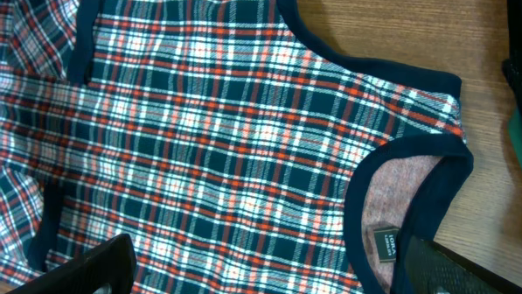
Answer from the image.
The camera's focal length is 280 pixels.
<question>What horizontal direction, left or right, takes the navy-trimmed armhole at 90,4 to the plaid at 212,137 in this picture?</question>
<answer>right</answer>
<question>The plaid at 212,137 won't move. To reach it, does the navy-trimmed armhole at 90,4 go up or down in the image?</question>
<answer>down</answer>
